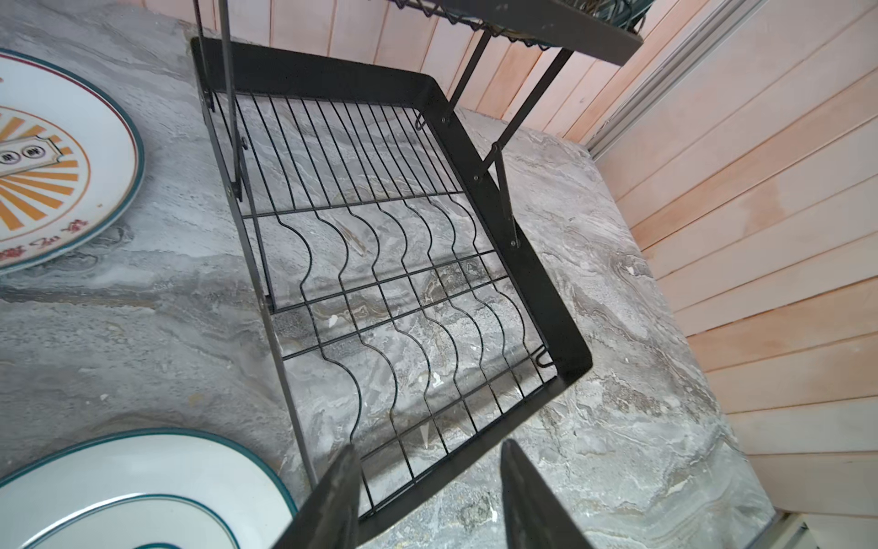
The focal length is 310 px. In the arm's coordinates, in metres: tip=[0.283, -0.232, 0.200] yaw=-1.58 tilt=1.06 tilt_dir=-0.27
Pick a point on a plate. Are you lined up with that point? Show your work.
Plate: pixel (71, 147)
Where the gripper would land, going straight down: (328, 474)
Offset right in the image ≈ -0.247 m
Offset up in the image ≈ 0.224 m
Image right, in the arm's axes = (cos(yaw), sin(yaw)) = (cos(-1.58), sin(-1.58)) = (-0.009, -1.000)
Image up, in the arm's axes = (-sin(yaw), cos(yaw)) = (1.000, -0.009)
Move = offset right · image right + offset up · image up = -0.247 · (-0.009, -1.000) + 0.224 · (1.000, -0.009) = (0.226, 0.245) m
New position = tip + move = (0.283, -0.232) + (0.226, 0.245) = (0.509, 0.013) m
Distance to move = √(0.226² + 0.245²) = 0.333 m
Lined up (within 0.02 m)? 0.333 ≥ 0.02, so no
